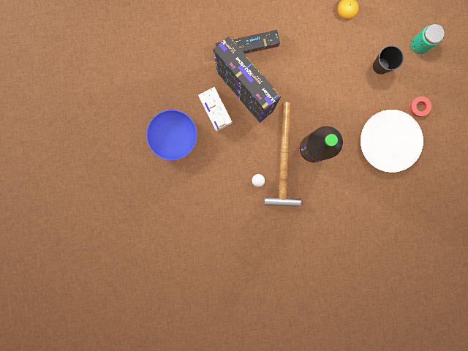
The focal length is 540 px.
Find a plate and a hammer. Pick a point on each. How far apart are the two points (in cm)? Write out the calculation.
Plate: pixel (391, 140), depth ≈ 167.4 cm
Hammer: pixel (284, 164), depth ≈ 165.2 cm
Offset in the image plane ≈ 34.3 cm
Depth offset = 167.4 - 165.2 = 2.2 cm
Straight-line distance = √(offset in the image plane² + depth offset²) = √(34.3² + 2.2²) = 34.4 cm
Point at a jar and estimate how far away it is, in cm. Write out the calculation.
Pixel: (428, 39)
Opposite edges: (422, 31), (433, 47)
Span in the image = √((433 - 422)² + (47 - 31)²) = 19 px
Physical span ≈ 5.7 cm
Distance = focal length · physical span / span in the image = 540 · 5.7 / 19 = 162.0 cm
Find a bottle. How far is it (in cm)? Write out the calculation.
Pixel: (321, 144)
Opposite edges: (314, 131), (328, 159)
Span in the image = √((328 - 314)² + (159 - 131)²) = 31 px
Physical span ≈ 8.4 cm
Distance = focal length · physical span / span in the image = 540 · 8.4 / 31 = 146.3 cm
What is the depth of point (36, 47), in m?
1.685
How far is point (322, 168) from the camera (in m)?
1.677
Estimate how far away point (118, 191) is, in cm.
167.6
